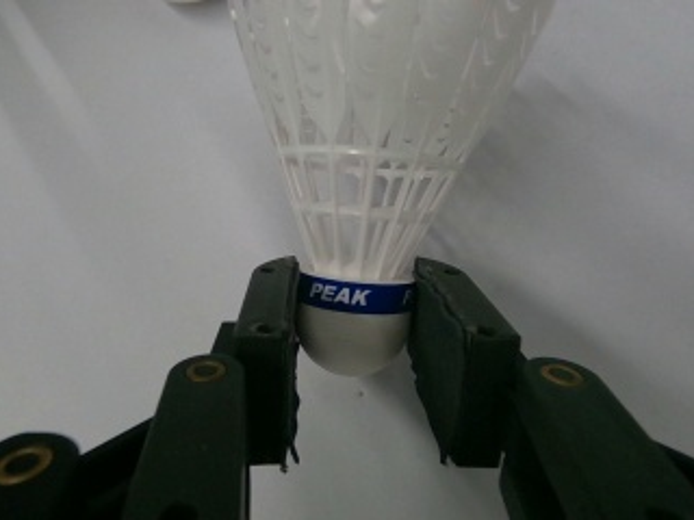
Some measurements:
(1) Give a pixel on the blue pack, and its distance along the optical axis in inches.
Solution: I can't answer that: there isn't a blue pack in the photo.
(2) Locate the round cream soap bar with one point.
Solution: I can't spot any round cream soap bar.
